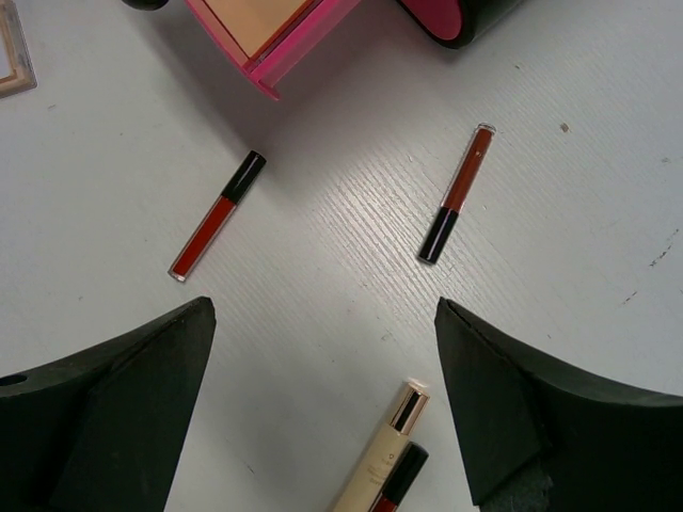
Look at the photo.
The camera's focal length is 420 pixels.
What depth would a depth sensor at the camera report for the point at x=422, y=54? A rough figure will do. Around 0.30 metres.
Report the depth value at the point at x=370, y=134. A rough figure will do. Around 0.30 metres.
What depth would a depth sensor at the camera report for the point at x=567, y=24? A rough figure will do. Around 0.30 metres.
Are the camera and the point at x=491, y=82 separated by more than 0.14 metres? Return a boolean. True
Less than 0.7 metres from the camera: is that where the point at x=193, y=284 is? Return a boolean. True
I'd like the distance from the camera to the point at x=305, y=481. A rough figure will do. Around 0.29 metres.
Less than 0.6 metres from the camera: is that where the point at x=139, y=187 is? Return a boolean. True
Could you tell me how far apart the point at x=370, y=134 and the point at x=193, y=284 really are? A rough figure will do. Around 0.17 metres.
